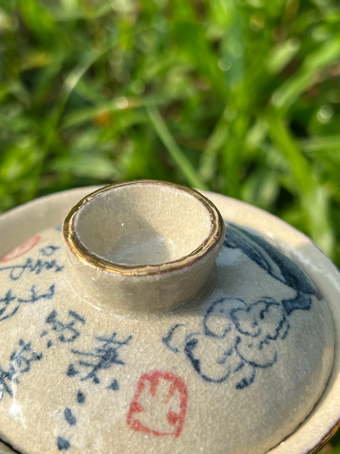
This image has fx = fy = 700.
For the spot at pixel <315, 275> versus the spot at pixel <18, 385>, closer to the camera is the spot at pixel <18, 385>.
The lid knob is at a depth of 6.4 inches.
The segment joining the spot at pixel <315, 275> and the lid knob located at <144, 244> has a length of 1.7 inches.
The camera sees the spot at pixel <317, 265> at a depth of 6.8 inches.
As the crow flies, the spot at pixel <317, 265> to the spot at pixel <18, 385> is 3.1 inches.
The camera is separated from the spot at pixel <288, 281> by 6.3 inches.
